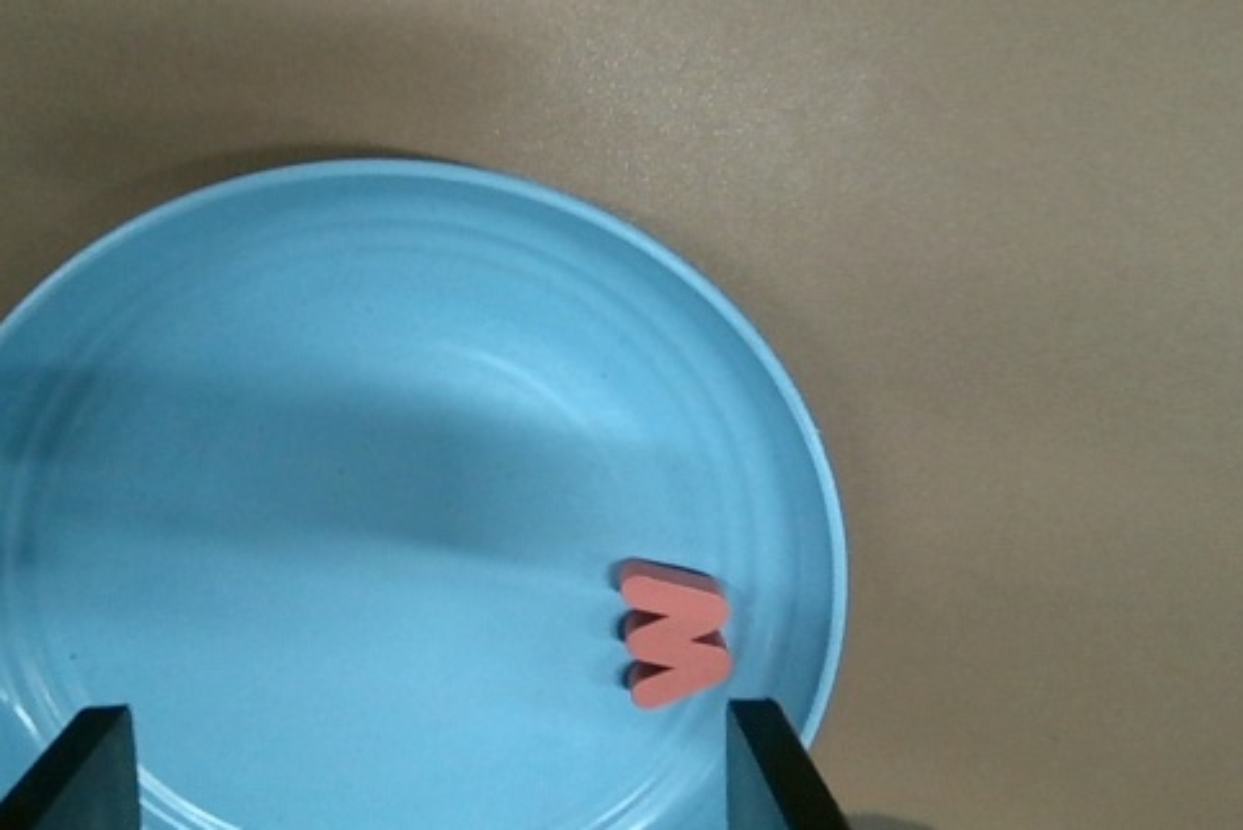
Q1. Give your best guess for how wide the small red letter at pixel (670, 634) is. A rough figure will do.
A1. 2 cm

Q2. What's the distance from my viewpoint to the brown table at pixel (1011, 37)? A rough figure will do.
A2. 21 cm

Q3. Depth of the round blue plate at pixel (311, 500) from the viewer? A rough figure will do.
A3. 23 cm

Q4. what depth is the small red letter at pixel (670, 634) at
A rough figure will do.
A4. 23 cm

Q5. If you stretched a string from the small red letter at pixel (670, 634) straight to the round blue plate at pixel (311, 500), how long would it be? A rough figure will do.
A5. 9 cm

